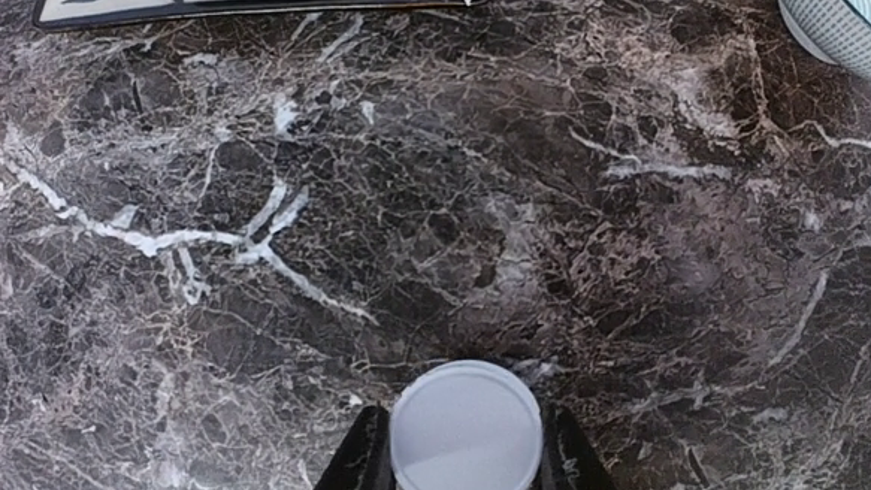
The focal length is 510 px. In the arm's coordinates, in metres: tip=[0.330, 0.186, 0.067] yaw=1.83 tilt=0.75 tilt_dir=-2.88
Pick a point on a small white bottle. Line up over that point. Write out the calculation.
Small white bottle: pixel (463, 432)
Where the gripper would land: (465, 431)
Gap right in the picture: about 0.000 m
Gap up in the picture: about 0.002 m
Picture right, in the arm's axes = (cos(yaw), sin(yaw)) = (cos(1.83), sin(1.83)) = (-0.256, 0.967)
Picture up, in the arm's axes = (-sin(yaw), cos(yaw)) = (-0.967, -0.256)
Move = gap right * picture right + gap up * picture up = 0.000 * (-0.256, 0.967) + 0.002 * (-0.967, -0.256) = (-0.002, -0.001) m
Goal = tip + move = (0.330, 0.186) + (-0.002, -0.001) = (0.328, 0.185) m
Length of the move = sqrt((-0.002)^2 + (-0.001)^2) = 0.002 m
Lined up before moving (within 0.02 m)? 0.002 < 0.02, so yes
